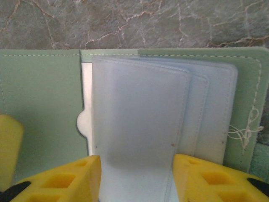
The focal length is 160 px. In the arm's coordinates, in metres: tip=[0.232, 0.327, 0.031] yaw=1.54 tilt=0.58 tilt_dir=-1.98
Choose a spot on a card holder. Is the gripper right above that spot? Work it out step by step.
Card holder: at (46, 84)
Spot straight below the gripper: (143, 154)
Error right in the image: about -0.075 m
Error up in the image: about 0.038 m
Image right, in the arm's axes = (cos(yaw), sin(yaw)) = (cos(1.54), sin(1.54)) = (0.031, 1.000)
Image up, in the arm's axes = (-sin(yaw), cos(yaw)) = (-1.000, 0.031)
Move = error right * image right + error up * image up = -0.075 * (0.031, 1.000) + 0.038 * (-1.000, 0.031) = (-0.040, -0.074) m
Goal = tip + move = (0.232, 0.327) + (-0.040, -0.074) = (0.192, 0.253) m
Length of the move = sqrt((-0.040)^2 + (-0.074)^2) = 0.084 m
Lined up (within 0.02 m)? 0.084 >= 0.02, so no
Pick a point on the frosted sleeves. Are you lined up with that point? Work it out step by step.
Frosted sleeves: at (210, 105)
Spot straight below the gripper: (143, 154)
Error right in the image: about 0.033 m
Error up in the image: about 0.035 m
Image right, in the arm's axes = (cos(yaw), sin(yaw)) = (cos(1.54), sin(1.54)) = (0.031, 1.000)
Image up, in the arm's axes = (-sin(yaw), cos(yaw)) = (-1.000, 0.031)
Move = error right * image right + error up * image up = 0.033 * (0.031, 1.000) + 0.035 * (-1.000, 0.031) = (-0.034, 0.034) m
Goal = tip + move = (0.232, 0.327) + (-0.034, 0.034) = (0.198, 0.361) m
Length of the move = sqrt((-0.034)^2 + 0.034^2) = 0.048 m
Lined up (within 0.02 m)? 0.048 >= 0.02, so no
